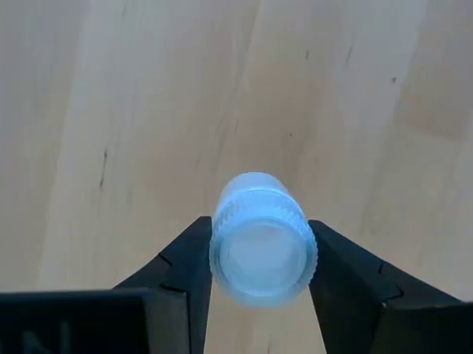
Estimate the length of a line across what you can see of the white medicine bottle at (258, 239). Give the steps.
Actual span ≈ 2.9 cm
Edges: (210, 239), (315, 239)
Span in pixels = 315 − 210 = 105 px
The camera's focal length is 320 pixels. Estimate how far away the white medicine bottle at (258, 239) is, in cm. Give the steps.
Depth = focal length × actual span ÷ span in pixels = 320 × 2.9 ÷ 105 = 8.8 cm
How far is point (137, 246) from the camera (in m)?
0.197
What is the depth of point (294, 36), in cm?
18.1
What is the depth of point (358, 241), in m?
0.202
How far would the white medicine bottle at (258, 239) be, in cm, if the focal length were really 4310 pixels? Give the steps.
Depth = focal length × actual span ÷ span in pixels = 4310 × 2.9 ÷ 105 = 119.0 cm
